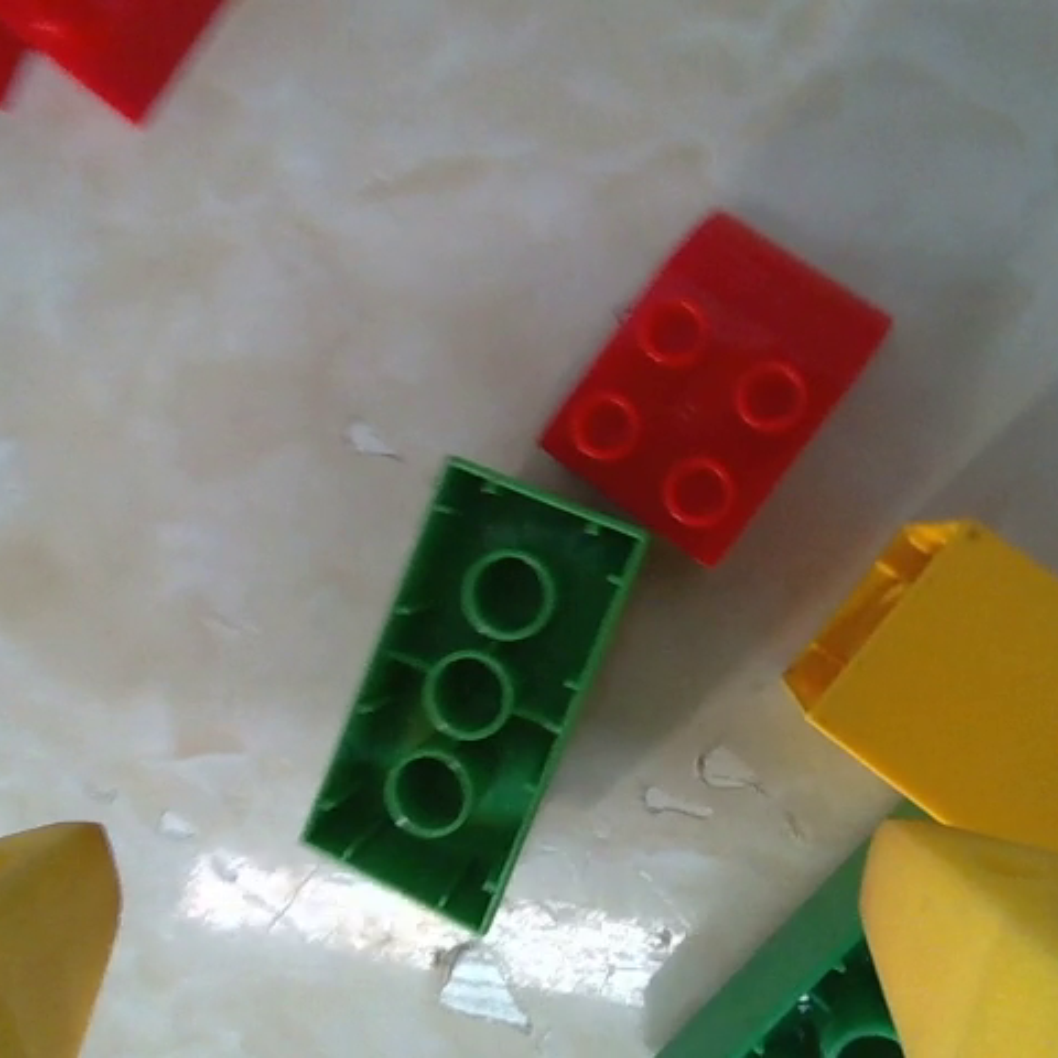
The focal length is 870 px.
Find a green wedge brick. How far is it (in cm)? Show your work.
Position in the image: (519, 574)
Opposite edges: (396, 888), (550, 496)
Size in pixels = sqrt((550 - 396)**2 + (888 - 496)**2) = 421 px
Real size ~ 6.3 cm
Depth = focal length * real size / size in pixels = 870 * 6.3 / 421 = 13.0 cm
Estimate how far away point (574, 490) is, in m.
0.145
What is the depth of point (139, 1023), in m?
0.163
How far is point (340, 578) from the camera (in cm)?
15.5
